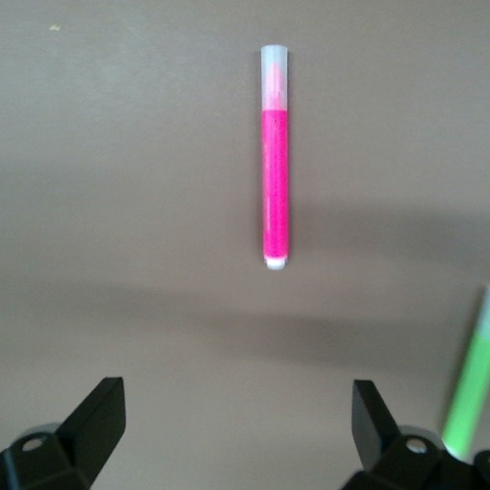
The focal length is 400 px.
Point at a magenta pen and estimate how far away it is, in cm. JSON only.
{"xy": [274, 55], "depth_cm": 22.8}
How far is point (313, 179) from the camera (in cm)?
25.3
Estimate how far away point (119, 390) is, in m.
0.147
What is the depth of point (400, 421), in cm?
29.8
